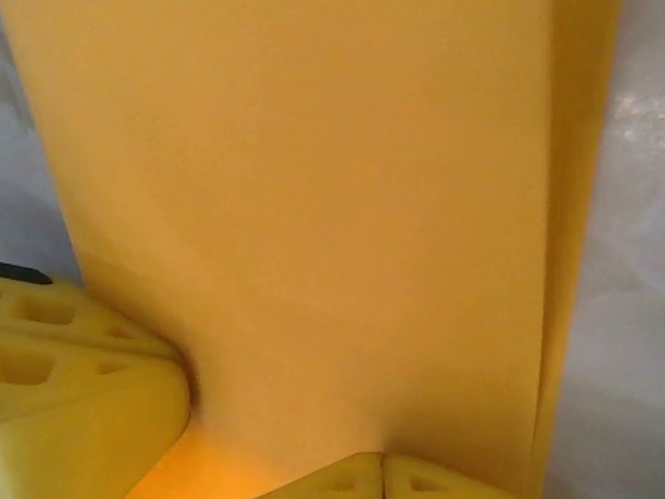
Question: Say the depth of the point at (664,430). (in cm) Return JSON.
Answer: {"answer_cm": 6}

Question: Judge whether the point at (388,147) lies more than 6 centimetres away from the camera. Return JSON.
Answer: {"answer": true}

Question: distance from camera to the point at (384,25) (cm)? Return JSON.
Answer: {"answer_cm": 7}

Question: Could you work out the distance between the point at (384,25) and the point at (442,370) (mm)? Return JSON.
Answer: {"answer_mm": 47}

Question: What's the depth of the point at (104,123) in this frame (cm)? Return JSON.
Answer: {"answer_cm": 12}

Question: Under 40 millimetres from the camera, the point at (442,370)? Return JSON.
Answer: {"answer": false}

